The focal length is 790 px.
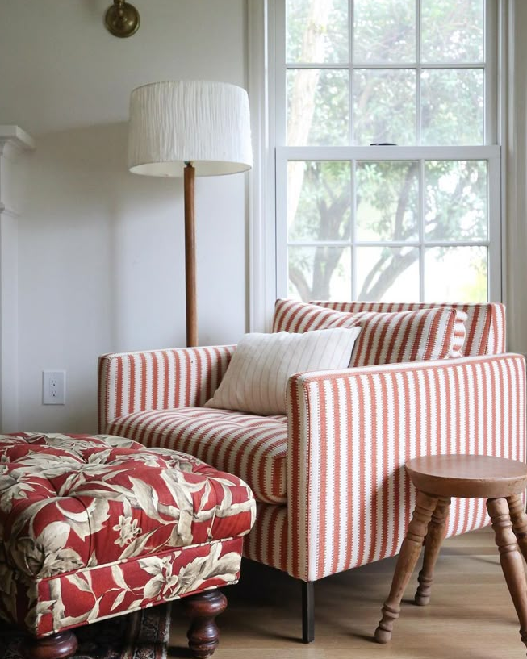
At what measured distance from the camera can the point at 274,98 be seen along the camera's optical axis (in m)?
3.06

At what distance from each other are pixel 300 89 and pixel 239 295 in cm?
85

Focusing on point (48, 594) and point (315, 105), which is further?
point (315, 105)

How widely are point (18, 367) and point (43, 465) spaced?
145 centimetres

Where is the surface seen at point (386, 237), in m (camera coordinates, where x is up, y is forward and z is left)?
(0.36, 3.06, -0.48)

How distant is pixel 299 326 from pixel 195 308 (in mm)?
383

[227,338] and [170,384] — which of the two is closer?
[170,384]

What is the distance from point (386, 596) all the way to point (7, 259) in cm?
178

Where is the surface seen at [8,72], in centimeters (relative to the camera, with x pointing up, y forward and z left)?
(97, 298, 96)

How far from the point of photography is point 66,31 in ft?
9.78

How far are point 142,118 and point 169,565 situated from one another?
153cm

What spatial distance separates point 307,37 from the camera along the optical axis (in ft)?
10.1

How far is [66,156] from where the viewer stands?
9.78ft

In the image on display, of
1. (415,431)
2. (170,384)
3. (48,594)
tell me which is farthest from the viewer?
(170,384)

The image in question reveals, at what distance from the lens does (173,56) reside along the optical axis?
299 cm

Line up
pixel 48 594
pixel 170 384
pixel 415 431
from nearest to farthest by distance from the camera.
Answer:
1. pixel 48 594
2. pixel 415 431
3. pixel 170 384

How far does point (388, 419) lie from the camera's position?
1.85 meters

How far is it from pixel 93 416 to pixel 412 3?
2022 millimetres

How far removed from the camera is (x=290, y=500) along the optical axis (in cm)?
175

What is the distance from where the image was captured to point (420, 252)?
3048 millimetres

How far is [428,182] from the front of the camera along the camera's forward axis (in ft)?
9.99

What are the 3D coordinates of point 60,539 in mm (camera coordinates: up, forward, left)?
(-365, 1362, 353)

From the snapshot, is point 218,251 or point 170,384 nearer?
point 170,384
